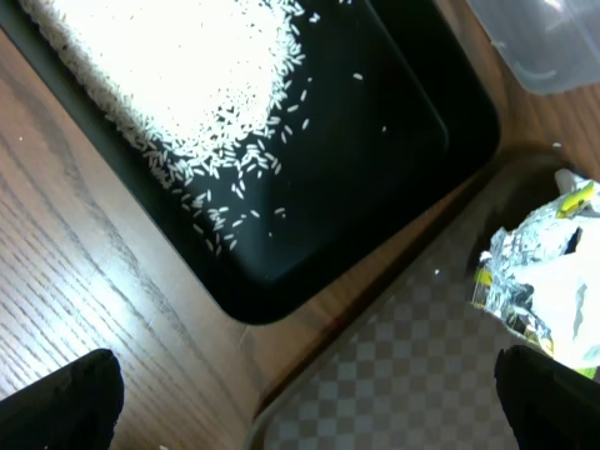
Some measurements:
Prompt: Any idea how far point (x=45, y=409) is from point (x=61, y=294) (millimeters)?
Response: 182 millimeters

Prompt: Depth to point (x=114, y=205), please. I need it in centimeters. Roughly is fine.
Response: 23 centimeters

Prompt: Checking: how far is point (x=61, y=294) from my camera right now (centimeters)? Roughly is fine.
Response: 23 centimeters

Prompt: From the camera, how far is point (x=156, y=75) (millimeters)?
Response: 227 millimeters

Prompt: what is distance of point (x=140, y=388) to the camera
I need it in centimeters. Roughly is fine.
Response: 25 centimeters

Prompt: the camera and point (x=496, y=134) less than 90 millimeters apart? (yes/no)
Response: No

